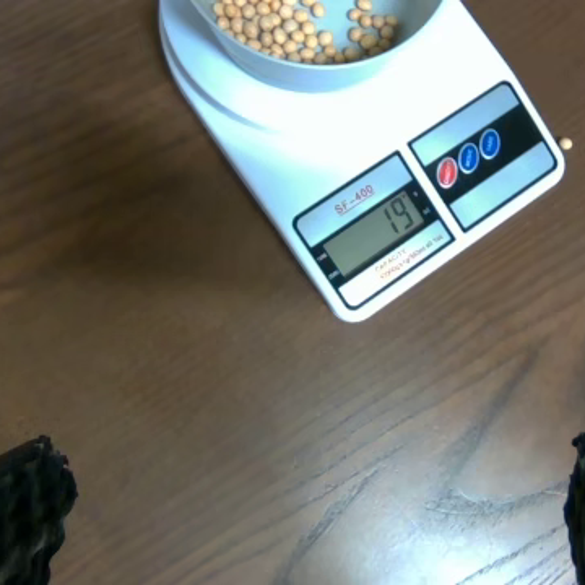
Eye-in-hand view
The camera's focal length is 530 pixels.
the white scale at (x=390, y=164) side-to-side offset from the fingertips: right by 3 centimeters
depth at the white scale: 27 centimeters
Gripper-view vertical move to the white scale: up
